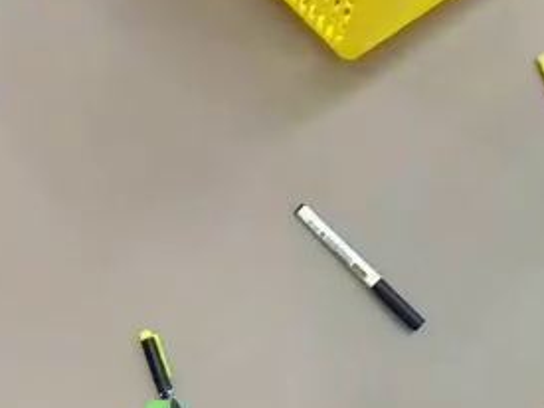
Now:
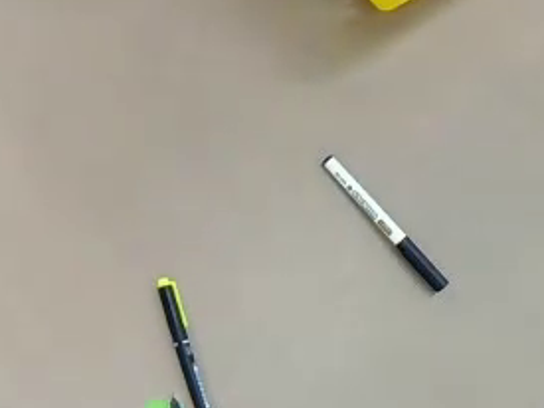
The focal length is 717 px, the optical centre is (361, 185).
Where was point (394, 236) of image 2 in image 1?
[369, 279]
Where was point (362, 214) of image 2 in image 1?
[337, 259]
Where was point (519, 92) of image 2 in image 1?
[484, 131]
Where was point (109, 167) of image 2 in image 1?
[88, 225]
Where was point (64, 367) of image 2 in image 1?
out of view
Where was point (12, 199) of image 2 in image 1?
out of view
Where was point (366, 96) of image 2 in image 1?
[334, 144]
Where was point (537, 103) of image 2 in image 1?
[502, 141]
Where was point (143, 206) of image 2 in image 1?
[122, 262]
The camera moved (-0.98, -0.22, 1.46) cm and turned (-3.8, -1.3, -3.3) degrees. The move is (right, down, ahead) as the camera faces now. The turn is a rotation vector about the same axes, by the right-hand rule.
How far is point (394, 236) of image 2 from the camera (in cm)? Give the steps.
In image 1: (369, 279)
Lens distortion: small
Without the rotation = (369, 279) rotated by (3.8, 1.3, 3.3) degrees = (381, 232)
Disparity in x = 381 - 394 = -13 px
Pixels from centre = 381 - 361 = 20 px
Depth = (focal length * move right - pixels from centre * move ahead) / disparity = (717 * (-0.98) - 20 * 1.46) / (-13) = (-702.66 - 29.2) / (-13) = -731.86 / (-13) = 56.3 cm
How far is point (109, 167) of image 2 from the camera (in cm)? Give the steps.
In image 1: (88, 225)
Lens distortion: too large to triangulate
Depth ≈ 51.8 cm
